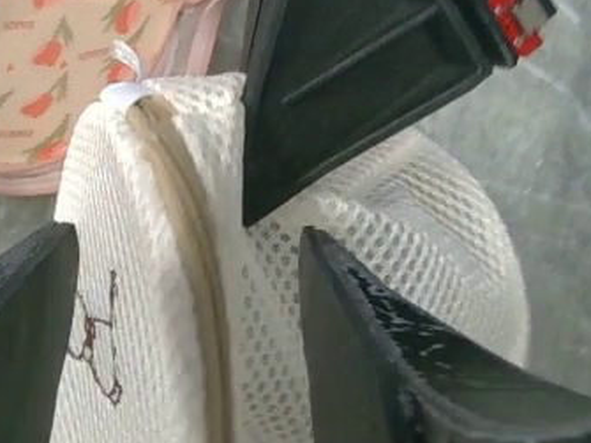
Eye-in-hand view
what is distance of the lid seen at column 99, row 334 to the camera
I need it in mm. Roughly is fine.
203 millimetres
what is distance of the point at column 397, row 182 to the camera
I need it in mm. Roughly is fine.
245 millimetres
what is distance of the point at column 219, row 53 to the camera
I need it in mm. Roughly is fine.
492 millimetres
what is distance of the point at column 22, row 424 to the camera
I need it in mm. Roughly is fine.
107 millimetres
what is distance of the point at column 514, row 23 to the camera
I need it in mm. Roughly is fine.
194 millimetres
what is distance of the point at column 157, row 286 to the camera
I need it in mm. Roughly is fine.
184 millimetres
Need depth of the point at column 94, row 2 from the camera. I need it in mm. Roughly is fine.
502 millimetres
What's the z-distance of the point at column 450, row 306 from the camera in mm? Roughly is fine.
236 millimetres
